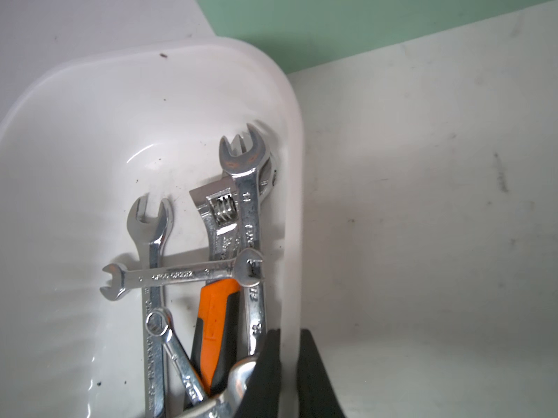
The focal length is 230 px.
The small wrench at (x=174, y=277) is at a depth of 14.6 cm.
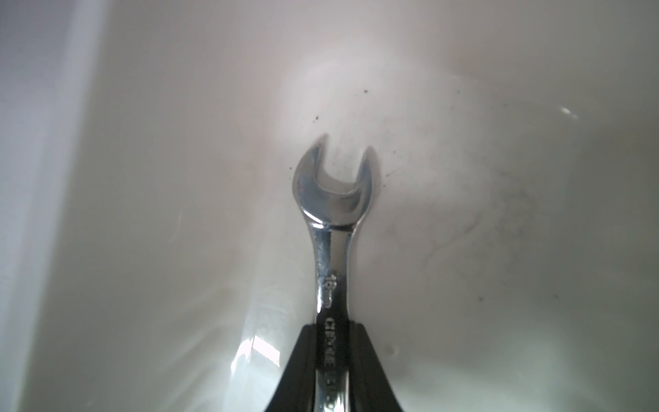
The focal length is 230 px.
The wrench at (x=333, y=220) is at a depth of 9.3 cm.
